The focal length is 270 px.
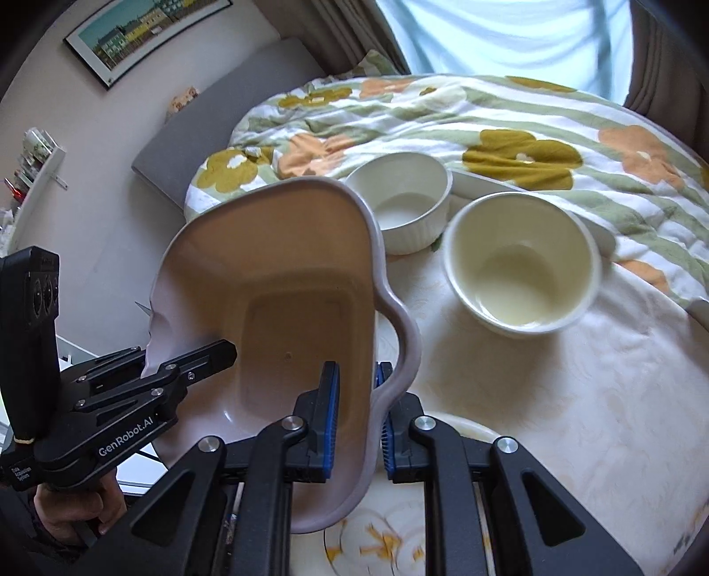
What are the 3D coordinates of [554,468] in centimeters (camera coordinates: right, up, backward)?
(13.1, -11.0, -11.8)

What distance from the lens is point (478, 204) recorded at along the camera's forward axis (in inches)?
7.01

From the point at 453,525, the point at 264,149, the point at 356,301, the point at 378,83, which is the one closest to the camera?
the point at 453,525

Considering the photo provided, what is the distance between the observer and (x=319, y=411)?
0.269ft

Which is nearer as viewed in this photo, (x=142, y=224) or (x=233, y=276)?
(x=233, y=276)

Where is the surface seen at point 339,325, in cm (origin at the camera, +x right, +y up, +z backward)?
(-0.9, -1.3, -14.8)

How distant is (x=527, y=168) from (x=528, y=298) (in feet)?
1.420

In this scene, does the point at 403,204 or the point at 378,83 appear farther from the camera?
the point at 378,83

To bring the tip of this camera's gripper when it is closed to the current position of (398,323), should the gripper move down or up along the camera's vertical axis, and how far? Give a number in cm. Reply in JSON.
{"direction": "up", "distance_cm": 3.1}

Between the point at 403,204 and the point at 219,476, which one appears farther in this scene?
the point at 403,204

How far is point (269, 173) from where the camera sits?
2.427 ft

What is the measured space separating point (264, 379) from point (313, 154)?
0.771m

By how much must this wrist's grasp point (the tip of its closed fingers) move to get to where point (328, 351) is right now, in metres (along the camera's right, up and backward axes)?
(-0.016, 0.010, -0.017)

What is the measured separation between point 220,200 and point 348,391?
30.25 inches

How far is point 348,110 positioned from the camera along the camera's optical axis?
0.744 meters

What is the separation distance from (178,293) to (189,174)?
3.305 ft

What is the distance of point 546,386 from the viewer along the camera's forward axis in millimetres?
148

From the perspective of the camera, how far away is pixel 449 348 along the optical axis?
0.190 meters

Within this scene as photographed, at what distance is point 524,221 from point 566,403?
0.139 metres

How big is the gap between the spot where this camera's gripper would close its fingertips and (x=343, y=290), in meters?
0.049

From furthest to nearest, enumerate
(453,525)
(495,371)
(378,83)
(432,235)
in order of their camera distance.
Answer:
(378,83) > (432,235) > (495,371) > (453,525)

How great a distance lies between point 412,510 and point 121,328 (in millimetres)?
1282

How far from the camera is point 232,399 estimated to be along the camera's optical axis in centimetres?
16.3

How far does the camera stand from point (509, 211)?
179 mm

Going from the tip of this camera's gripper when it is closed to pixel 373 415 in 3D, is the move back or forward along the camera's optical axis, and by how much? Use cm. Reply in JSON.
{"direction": "back", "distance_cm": 5.4}

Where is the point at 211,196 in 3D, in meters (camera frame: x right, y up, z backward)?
(-0.443, 0.326, -0.709)

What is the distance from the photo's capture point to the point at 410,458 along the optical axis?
6.5cm
